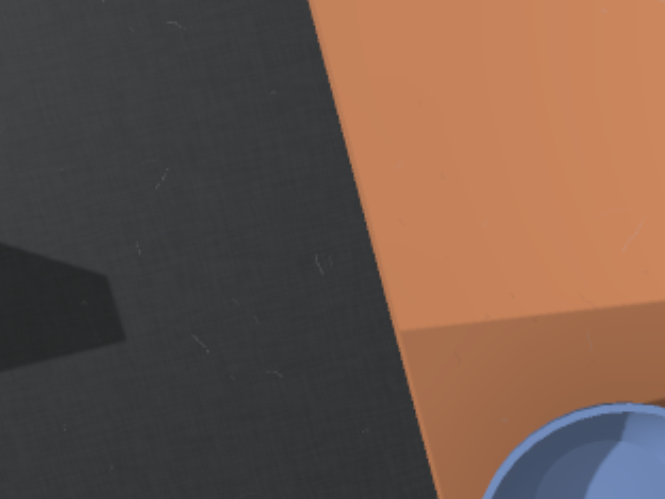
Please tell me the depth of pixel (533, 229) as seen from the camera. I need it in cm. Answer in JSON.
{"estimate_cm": 42.9}

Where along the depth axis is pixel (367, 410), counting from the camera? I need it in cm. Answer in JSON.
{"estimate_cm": 127.2}

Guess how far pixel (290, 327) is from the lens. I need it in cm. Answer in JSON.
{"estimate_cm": 125.9}

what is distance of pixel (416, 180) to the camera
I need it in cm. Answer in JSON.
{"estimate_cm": 42.8}

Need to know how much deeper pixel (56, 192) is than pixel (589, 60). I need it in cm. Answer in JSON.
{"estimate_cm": 82.8}

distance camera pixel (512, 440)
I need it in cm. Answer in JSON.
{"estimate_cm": 44.5}

